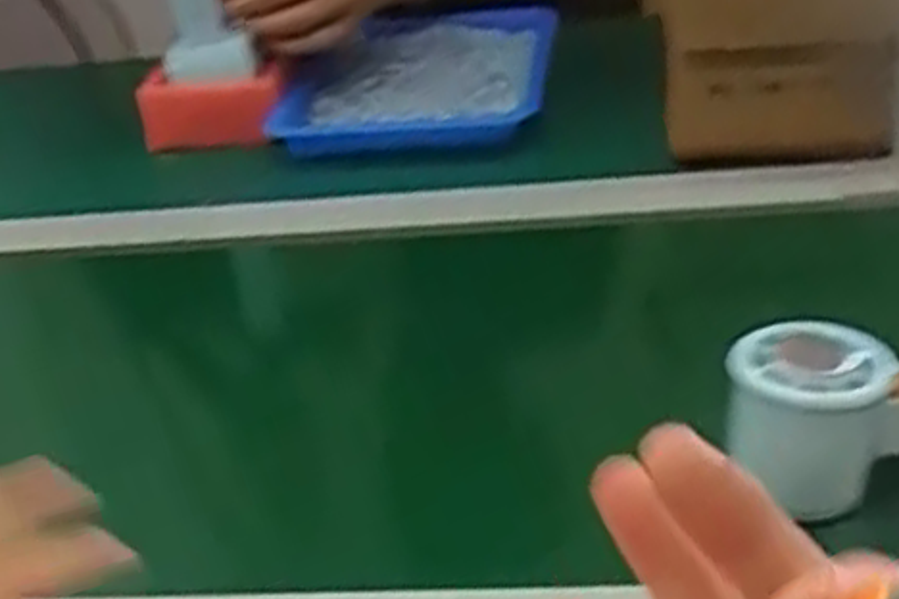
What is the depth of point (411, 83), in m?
0.877
